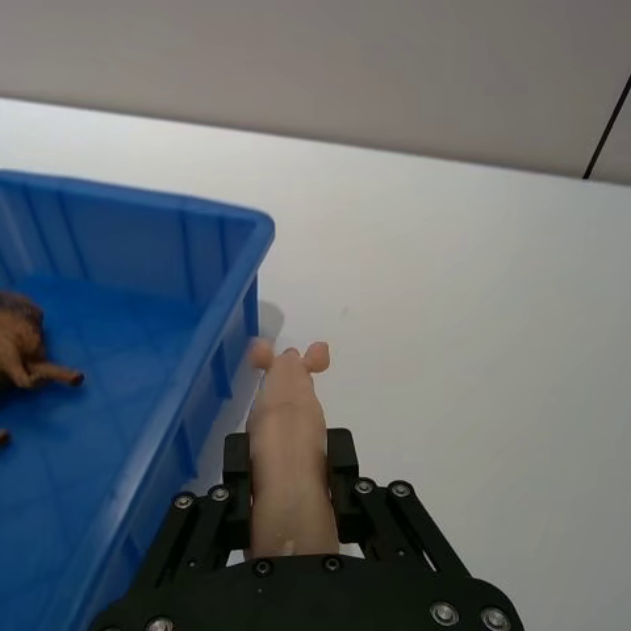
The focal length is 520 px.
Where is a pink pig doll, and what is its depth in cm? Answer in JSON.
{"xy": [288, 409], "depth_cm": 17.3}
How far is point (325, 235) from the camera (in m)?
0.382
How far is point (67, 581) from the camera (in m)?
0.146
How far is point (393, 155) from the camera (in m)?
0.463
